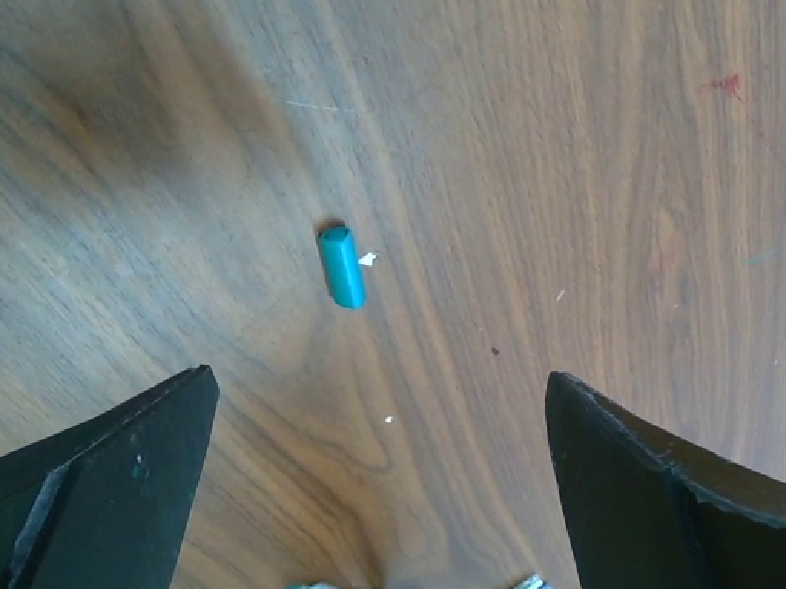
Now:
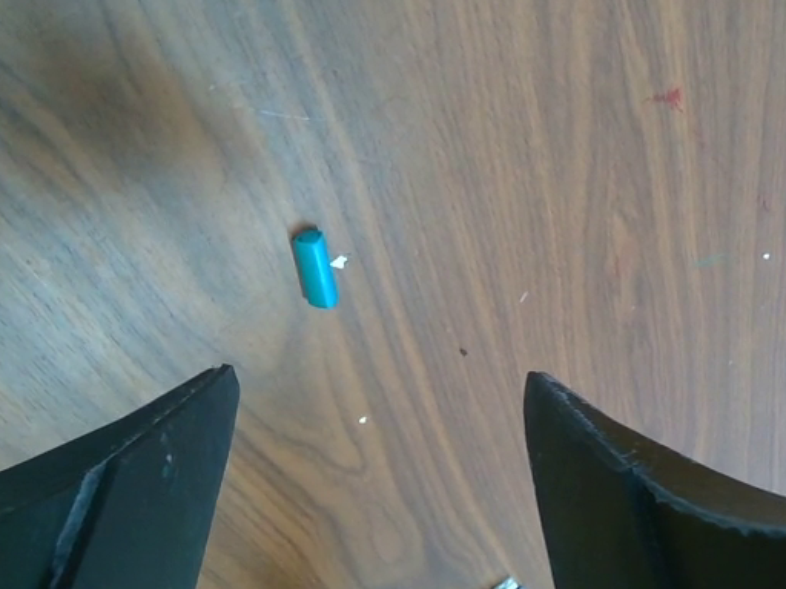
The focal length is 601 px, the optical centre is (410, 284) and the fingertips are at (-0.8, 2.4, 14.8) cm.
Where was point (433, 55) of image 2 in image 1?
[472, 40]
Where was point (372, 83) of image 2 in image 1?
[405, 71]
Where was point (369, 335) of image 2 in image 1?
[397, 333]
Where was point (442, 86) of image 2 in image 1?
[482, 74]
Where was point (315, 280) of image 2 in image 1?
[341, 279]
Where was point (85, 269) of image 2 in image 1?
[102, 267]
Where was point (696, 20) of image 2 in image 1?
out of view
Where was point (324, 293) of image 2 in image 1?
[351, 292]
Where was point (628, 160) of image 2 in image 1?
[679, 151]
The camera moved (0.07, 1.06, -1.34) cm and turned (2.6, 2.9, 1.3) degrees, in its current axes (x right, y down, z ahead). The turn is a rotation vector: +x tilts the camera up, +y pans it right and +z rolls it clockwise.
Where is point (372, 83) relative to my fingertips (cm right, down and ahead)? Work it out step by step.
In image 1: (405, 71)
Lens distortion: small
With the camera's turn undone = (405, 71) rotated by (-2.6, -2.9, -1.3) degrees = (370, 101)
Shift in y = 101 - 83 = 18 px
Pixels from centre = 101 - 284 = -183 px
Depth = (focal length · move down - pixels from centre · move ahead) / shift = (601 · 1.06 - (-183) · (-1.34)) / 18 = (637.06 - 245.22) / 18 = 391.84 / 18 = 21.8 cm
Right of the camera = (x - centre x) · depth / focal length = (372 - 410) · 21.8 / 601 = -1.4 cm
Down from the camera = (y - centre y) · depth / focal length = (83 - 284) · 21.8 / 601 = -7.3 cm
From the fingertips = (right, down, depth) - fingertips = (-1.4, -7.3, 21.8) - (-0.8, 2.4, 14.8) = (-0.6, -9.7, 7.0) cm
Is that point where the fingertips would close? no
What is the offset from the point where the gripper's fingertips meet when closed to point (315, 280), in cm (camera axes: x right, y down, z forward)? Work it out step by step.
In image 1: (341, 279)
Lens distortion: small
With the camera's turn undone = (341, 279) rotated by (-2.6, -2.9, -1.3) degrees = (310, 308)
Shift in y = 308 - 280 = 28 px
Pixels from centre = 308 - 284 = 24 px
Depth = (focal length · move down - pixels from centre · move ahead) / shift = (601 · 1.06 - 24 · (-1.34)) / 28 = (637.06 - (-32.16)) / 28 = 669.22 / 28 = 23.9 cm
Right of the camera = (x - centre x) · depth / focal length = (315 - 410) · 23.9 / 601 = -3.8 cm
Down from the camera = (y - centre y) · depth / focal length = (280 - 284) · 23.9 / 601 = -0.2 cm
From the fingertips = (right, down, depth) - fingertips = (-3.8, -0.2, 23.9) - (-0.8, 2.4, 14.8) = (-3.0, -2.6, 9.1) cm
Is that point where the fingertips would close? no
